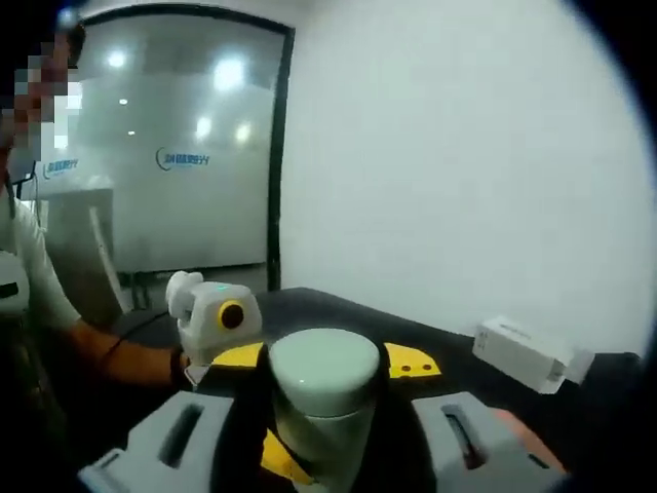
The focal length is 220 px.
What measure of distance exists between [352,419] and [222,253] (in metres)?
0.908

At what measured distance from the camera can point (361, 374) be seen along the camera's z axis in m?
0.079

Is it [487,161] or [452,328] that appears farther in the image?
[452,328]

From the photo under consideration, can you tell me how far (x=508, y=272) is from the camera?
32.1 centimetres

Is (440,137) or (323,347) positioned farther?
(440,137)

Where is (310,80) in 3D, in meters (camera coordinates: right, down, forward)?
(-0.073, -0.741, 0.767)

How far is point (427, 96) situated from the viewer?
1.354 feet

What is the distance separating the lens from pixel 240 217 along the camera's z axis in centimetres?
89.6

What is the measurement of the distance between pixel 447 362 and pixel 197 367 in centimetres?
37.4

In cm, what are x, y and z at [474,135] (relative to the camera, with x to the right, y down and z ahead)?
(32.3, -24.2, 34.8)

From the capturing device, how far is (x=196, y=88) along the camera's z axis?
2.145 feet

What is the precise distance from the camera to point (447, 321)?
16.87 inches

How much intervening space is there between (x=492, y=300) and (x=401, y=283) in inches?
9.33

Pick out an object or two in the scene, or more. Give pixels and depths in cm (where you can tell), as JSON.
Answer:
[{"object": "glass partition", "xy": [154, 175]}, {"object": "white box", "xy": [524, 354]}, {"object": "table", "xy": [452, 354], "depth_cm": 31.8}]

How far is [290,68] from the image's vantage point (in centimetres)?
89.5

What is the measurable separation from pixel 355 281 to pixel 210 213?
2.102ft

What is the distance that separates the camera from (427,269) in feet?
1.542

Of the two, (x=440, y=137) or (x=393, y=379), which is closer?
(x=393, y=379)
